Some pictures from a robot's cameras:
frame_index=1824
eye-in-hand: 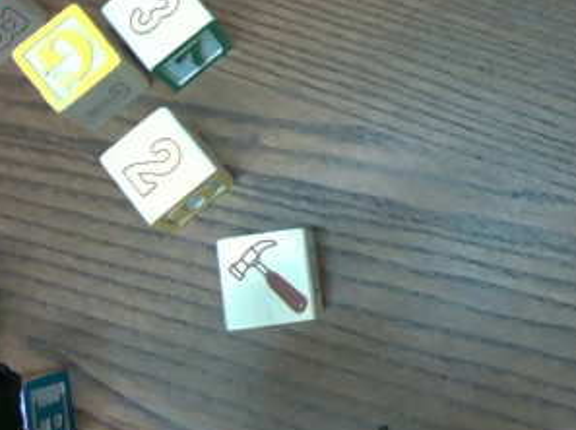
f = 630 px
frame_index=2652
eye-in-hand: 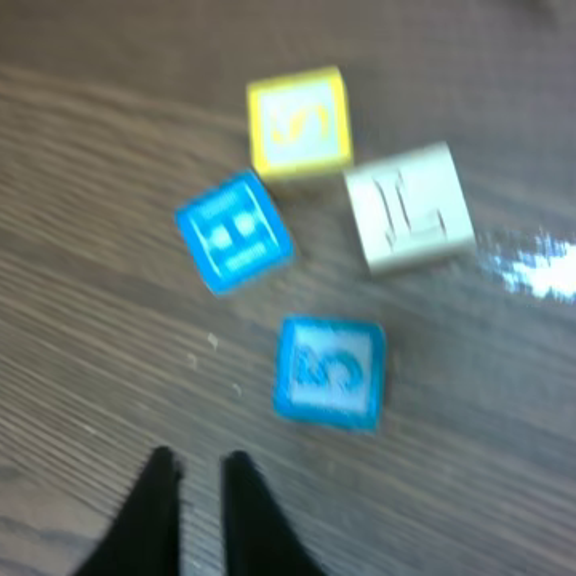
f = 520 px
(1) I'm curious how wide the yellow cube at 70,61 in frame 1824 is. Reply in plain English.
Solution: Best guess: 1.6 inches.
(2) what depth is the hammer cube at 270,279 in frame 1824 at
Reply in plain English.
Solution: Its depth is about 8.2 inches.
